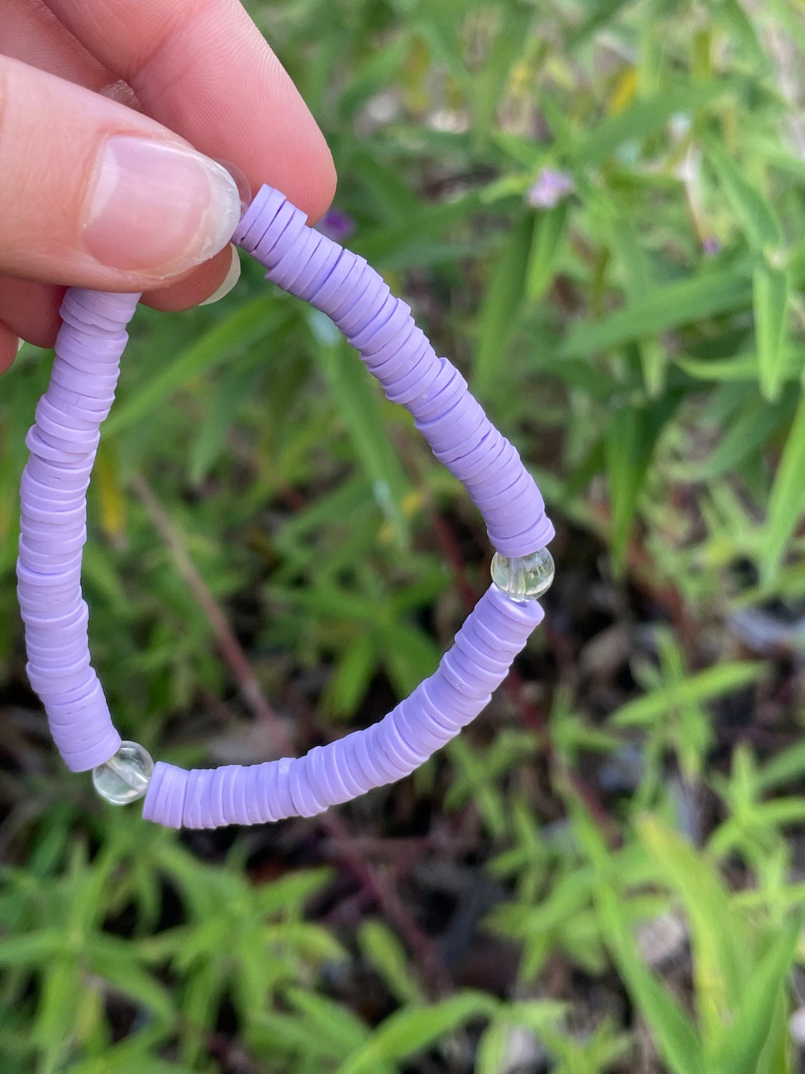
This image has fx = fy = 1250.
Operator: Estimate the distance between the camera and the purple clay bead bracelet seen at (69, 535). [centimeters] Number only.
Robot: 11.3
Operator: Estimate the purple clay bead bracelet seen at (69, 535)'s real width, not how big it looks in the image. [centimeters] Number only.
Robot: 5.4
